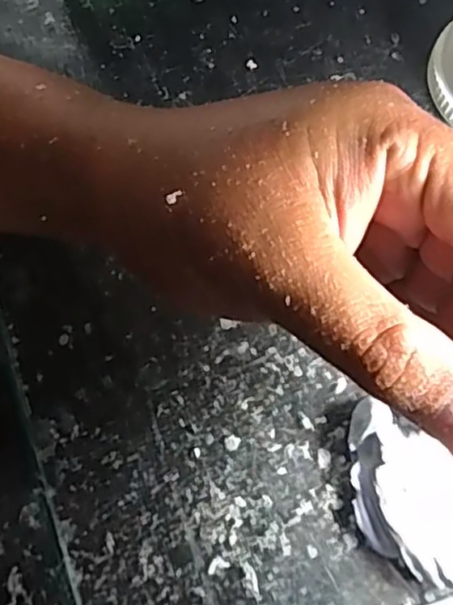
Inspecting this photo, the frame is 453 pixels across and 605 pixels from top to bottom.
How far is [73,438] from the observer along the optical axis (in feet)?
0.961

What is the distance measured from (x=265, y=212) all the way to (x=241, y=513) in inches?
6.42

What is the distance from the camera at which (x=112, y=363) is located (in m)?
0.302

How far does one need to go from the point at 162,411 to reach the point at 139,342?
32 millimetres

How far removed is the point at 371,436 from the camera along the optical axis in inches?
10.72

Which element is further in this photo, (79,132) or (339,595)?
(339,595)

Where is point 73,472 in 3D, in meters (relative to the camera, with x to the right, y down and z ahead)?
(-0.067, 0.070, 0.290)

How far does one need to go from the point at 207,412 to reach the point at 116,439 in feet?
0.135

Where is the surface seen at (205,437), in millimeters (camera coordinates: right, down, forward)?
(-10, 56, 296)

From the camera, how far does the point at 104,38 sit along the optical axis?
349 mm

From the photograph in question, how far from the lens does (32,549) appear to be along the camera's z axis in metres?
0.285

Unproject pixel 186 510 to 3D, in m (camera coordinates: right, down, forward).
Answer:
(-0.018, 0.083, 0.289)

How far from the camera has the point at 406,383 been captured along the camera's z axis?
0.162 metres

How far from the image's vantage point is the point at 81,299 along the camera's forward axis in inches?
12.22

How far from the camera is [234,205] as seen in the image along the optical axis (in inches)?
6.68

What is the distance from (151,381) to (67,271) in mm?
68

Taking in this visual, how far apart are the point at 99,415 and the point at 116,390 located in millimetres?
12

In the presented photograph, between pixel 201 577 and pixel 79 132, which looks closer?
pixel 79 132

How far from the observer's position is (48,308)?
0.308 meters

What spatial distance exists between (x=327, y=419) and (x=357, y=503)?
0.117 ft
